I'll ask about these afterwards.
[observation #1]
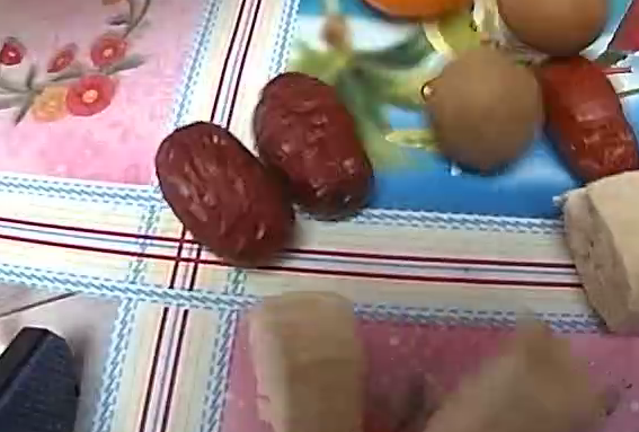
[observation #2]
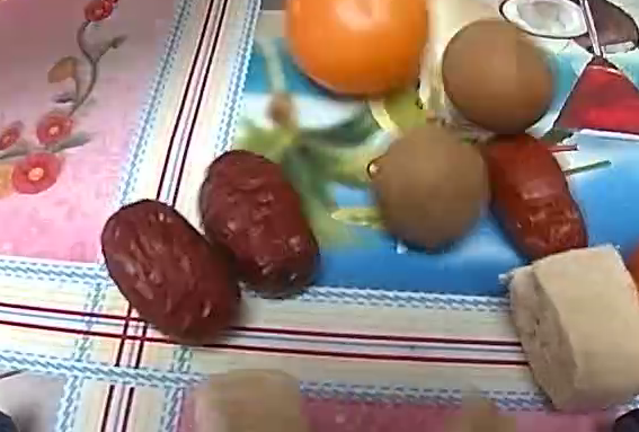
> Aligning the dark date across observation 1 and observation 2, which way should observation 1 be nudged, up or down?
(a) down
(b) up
(a) down
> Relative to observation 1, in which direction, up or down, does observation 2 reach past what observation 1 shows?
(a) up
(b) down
(a) up
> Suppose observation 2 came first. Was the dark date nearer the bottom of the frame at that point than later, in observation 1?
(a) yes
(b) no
(a) yes
